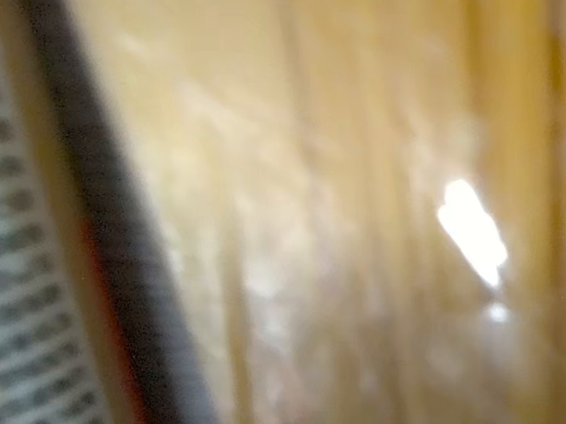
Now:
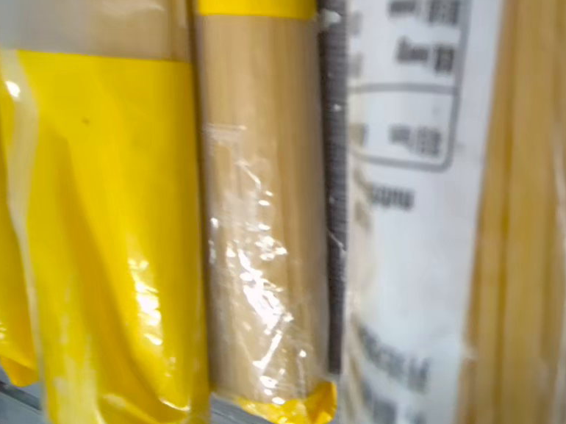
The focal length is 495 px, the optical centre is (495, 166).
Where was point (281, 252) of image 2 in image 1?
out of view
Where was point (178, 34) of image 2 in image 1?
out of view
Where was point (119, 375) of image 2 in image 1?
out of view
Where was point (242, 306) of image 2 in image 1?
out of view
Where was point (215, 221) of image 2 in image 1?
out of view
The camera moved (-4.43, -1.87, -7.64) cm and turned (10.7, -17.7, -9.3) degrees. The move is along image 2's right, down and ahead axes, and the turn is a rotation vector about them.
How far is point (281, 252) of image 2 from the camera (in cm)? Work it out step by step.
In image 1: out of view, so can't triangulate
Depth by eye ~ 17.0 cm
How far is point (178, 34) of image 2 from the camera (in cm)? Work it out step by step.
In image 1: out of view, so can't triangulate
Depth by eye ~ 15.6 cm
